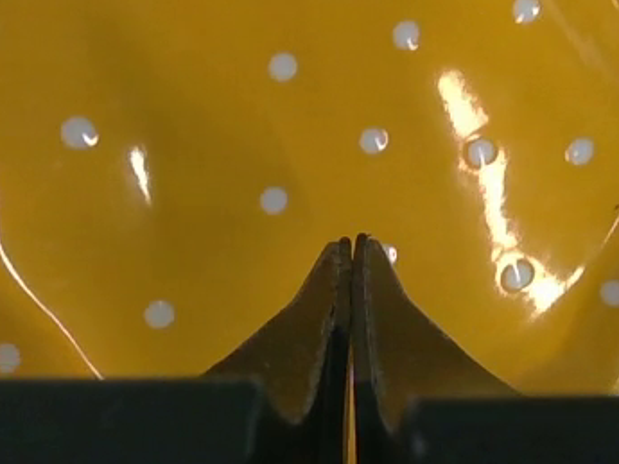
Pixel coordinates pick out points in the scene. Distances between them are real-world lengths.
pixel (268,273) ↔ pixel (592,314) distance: 90 mm
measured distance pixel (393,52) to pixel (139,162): 65 mm
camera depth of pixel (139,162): 166 mm
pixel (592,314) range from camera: 190 mm
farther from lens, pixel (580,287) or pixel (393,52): Pixel (580,287)
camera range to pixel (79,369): 178 mm
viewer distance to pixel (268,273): 178 mm
